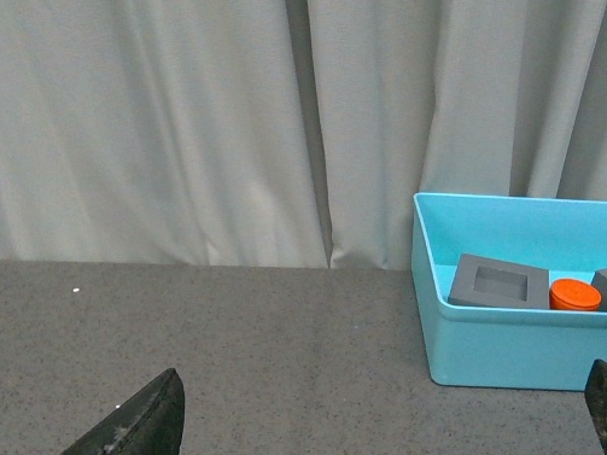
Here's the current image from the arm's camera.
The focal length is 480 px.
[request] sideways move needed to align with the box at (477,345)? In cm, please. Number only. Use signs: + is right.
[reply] 11.9
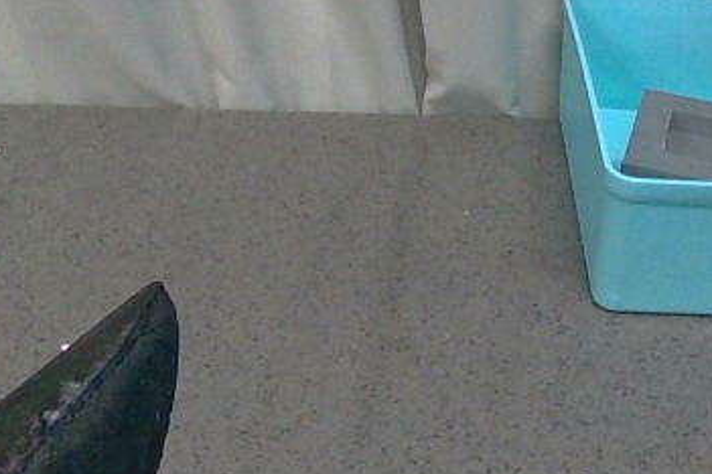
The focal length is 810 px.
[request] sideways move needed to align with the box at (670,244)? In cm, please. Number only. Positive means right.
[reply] 11.8
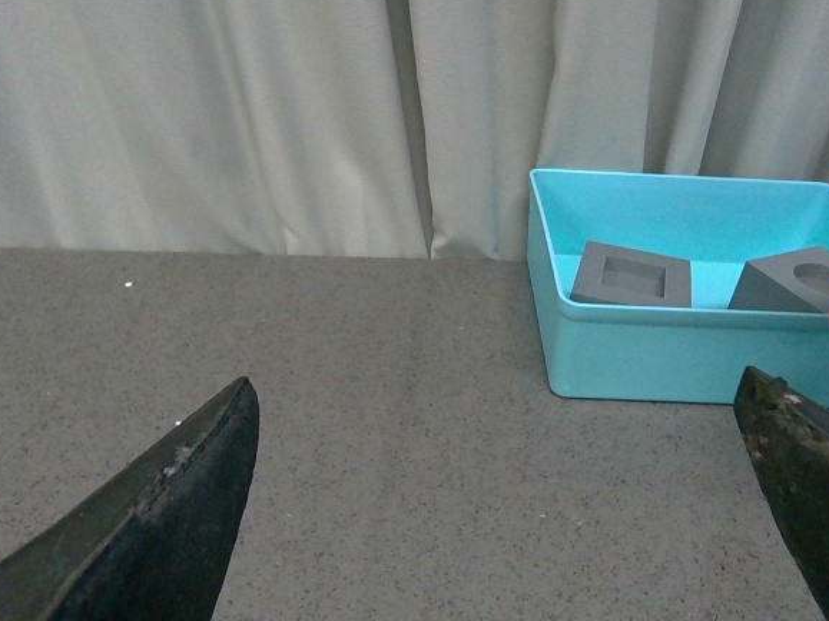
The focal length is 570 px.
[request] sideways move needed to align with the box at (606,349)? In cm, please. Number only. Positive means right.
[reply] 11.8
